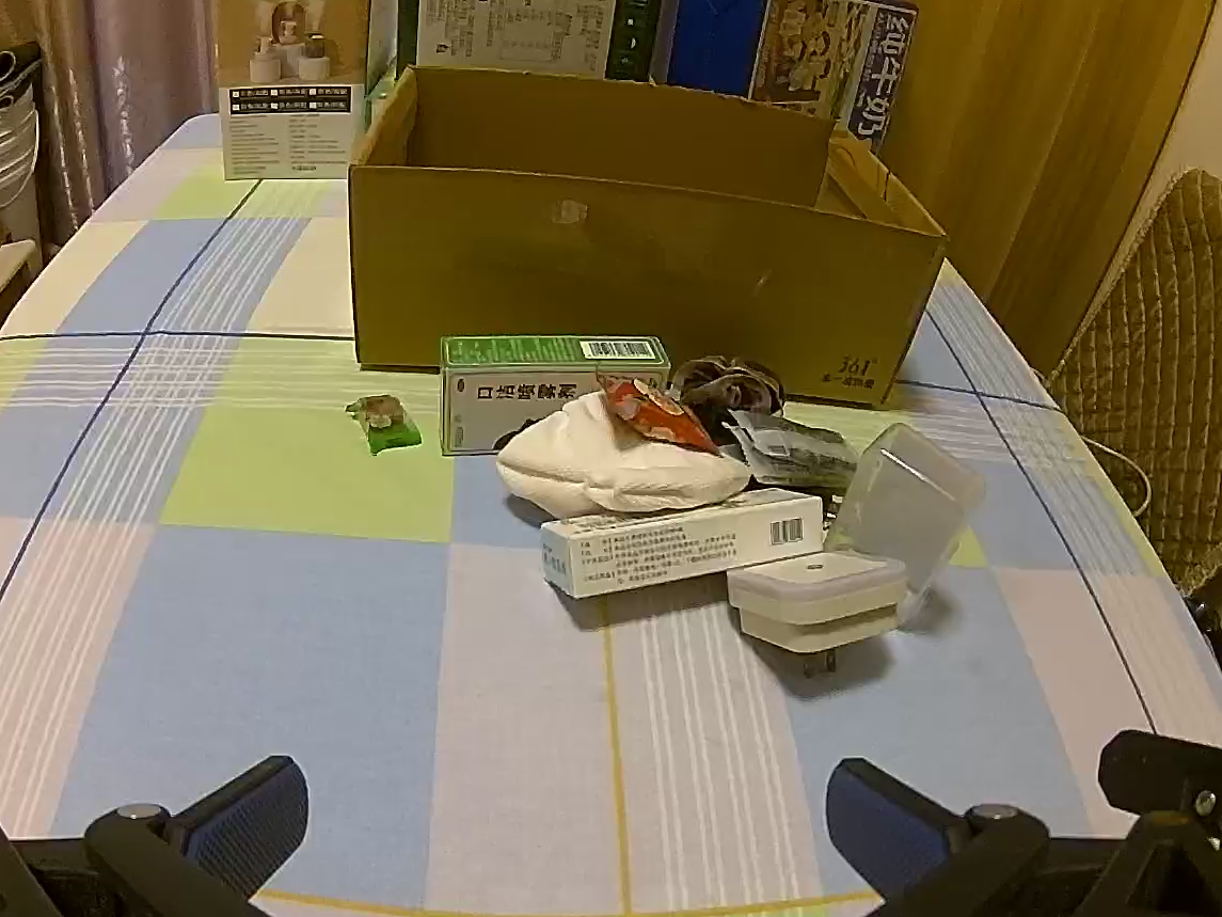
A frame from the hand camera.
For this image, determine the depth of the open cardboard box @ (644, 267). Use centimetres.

40.8

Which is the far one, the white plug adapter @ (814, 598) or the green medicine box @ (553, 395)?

green medicine box

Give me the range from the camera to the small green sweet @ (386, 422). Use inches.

16.0

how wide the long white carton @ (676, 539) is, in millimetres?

29

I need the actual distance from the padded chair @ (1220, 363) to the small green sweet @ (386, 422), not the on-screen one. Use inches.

36.8

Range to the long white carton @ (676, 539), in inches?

13.3

